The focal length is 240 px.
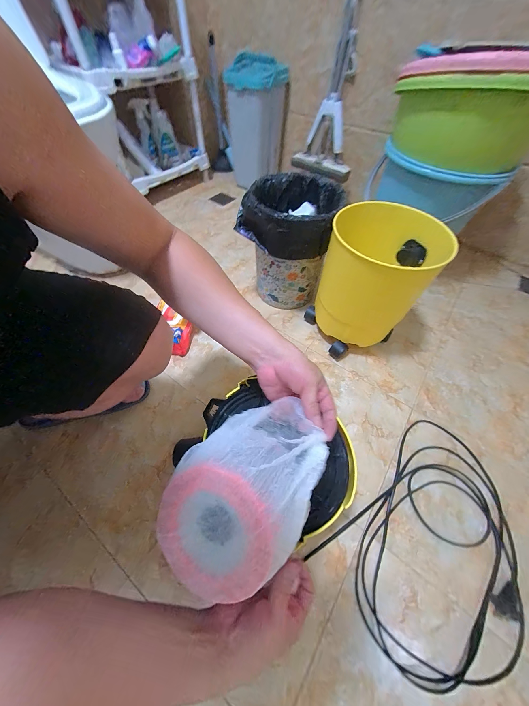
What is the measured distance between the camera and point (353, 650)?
36.3cm

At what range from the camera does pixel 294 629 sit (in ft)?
0.871

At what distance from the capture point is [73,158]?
21.3 centimetres

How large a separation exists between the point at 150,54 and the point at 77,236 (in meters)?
1.004

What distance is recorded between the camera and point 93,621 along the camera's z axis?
0.734 ft

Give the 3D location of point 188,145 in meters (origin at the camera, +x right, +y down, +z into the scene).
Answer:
(-0.351, -0.951, 1.098)

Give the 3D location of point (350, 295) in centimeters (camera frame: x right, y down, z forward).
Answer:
(19.2, -12.8, 53.5)

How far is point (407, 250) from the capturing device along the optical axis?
57.9 cm

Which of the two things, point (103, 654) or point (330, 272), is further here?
point (330, 272)

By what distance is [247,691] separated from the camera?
340mm

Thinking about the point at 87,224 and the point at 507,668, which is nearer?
the point at 87,224

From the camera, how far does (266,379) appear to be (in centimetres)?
31.9

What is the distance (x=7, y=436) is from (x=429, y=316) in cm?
113.4

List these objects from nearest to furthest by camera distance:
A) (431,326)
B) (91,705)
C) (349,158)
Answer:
(91,705) → (431,326) → (349,158)

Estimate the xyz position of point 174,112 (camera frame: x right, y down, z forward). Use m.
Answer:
(-0.392, -1.043, 1.039)

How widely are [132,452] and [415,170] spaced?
96.2 cm

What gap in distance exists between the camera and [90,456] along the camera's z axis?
0.504 metres

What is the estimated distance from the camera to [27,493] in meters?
0.474

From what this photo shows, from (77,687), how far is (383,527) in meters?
0.460

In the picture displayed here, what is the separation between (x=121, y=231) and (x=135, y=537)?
0.501 metres

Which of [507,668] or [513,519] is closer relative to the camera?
[507,668]

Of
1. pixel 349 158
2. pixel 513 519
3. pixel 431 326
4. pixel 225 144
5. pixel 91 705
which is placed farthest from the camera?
pixel 225 144

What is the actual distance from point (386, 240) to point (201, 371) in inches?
22.53
